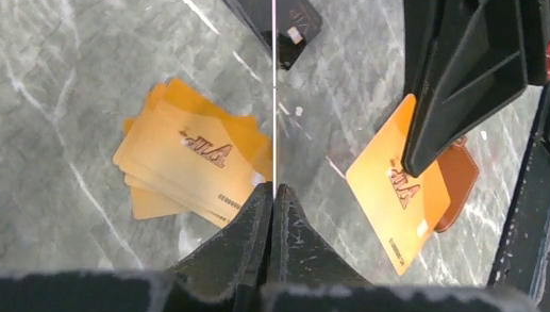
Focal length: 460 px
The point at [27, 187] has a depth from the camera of 21.7 cm.
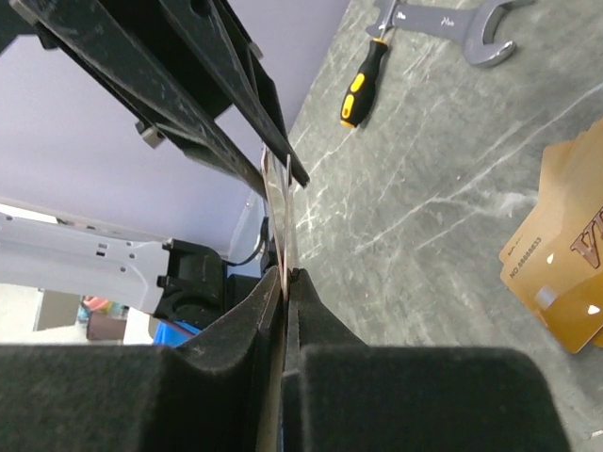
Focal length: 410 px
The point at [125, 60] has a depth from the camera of 16.0 cm.
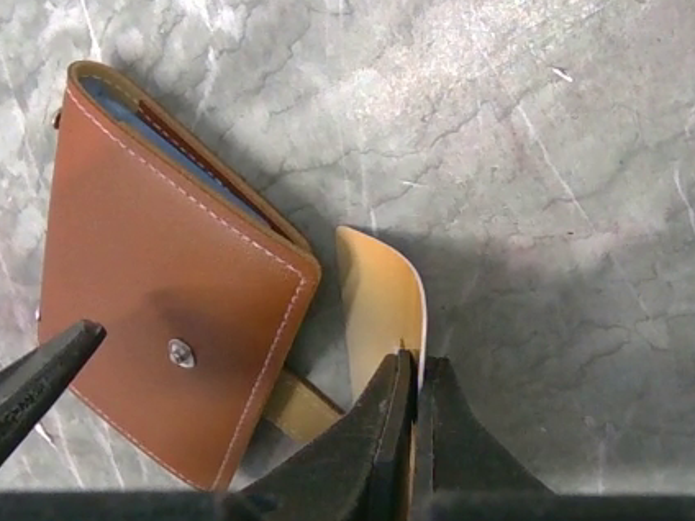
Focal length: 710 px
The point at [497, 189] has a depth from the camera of 13.5 cm.
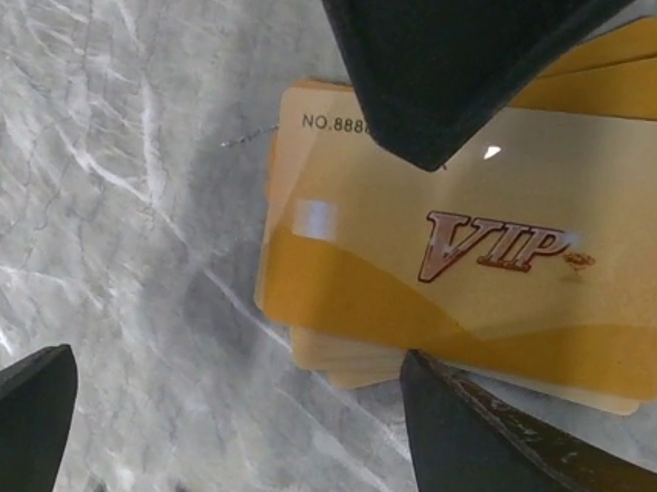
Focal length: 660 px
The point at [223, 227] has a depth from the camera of 16.3 cm.
